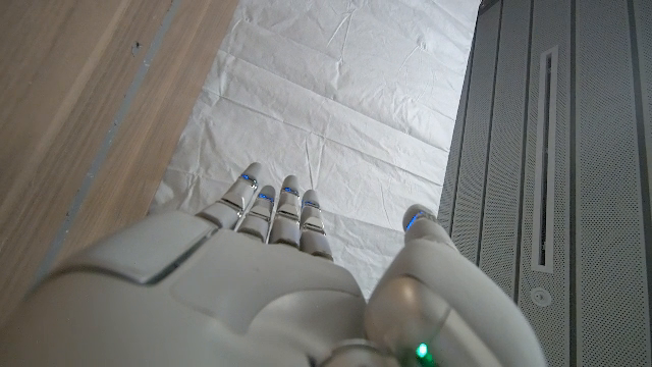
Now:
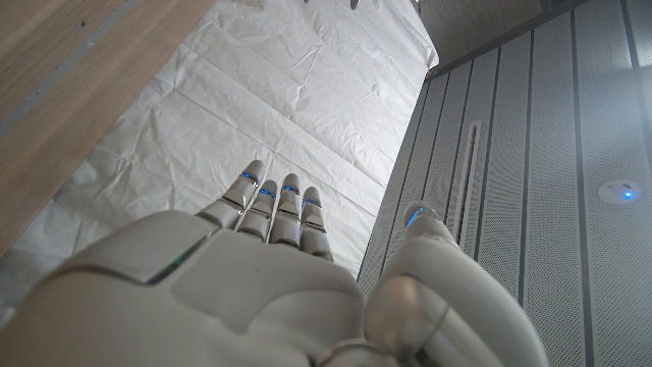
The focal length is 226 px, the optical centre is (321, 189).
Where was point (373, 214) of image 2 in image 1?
[438, 183]
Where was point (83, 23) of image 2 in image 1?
[137, 44]
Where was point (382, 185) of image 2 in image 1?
[444, 149]
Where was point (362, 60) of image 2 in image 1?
[400, 13]
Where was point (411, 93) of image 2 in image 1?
[463, 35]
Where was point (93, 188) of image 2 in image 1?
[173, 205]
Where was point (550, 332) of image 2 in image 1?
out of view
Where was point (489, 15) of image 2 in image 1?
out of view
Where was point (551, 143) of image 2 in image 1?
out of view
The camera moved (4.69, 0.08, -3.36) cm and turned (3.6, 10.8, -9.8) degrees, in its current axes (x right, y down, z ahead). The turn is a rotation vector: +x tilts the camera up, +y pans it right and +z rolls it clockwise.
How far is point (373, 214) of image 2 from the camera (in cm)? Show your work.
Match in image 1: (438, 183)
Lens distortion: small
Corrected for the turn = (438, 183) rotated by (-3.6, -10.8, 9.8) degrees = (387, 212)
Disparity in x = 387 − 373 = 14 px
Pixels from centre = 387 − 321 = 66 px
Depth = (focal length × move right − pixels from centre × move ahead) / disparity = (226 × 4.69 − 66 × (-3.36)) / 14 = (1059.94 − (-221.76)) / 14 = 1281.7 / 14 = 91.5 cm
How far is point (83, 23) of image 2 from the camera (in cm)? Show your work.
Match in image 1: (137, 44)
Lens distortion: small, but non-square pixels can throw off triangulation
Estimated depth ≈ 26.3 cm
